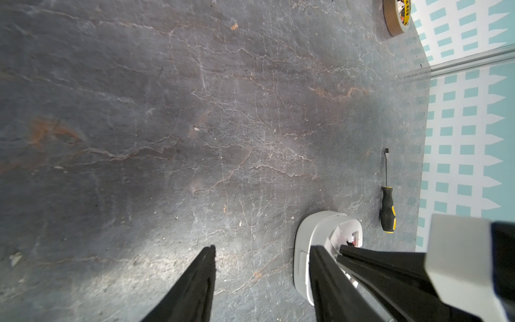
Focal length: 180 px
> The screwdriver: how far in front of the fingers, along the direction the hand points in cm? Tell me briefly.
Estimated 19.6 centimeters.
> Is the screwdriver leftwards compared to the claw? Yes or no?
No.
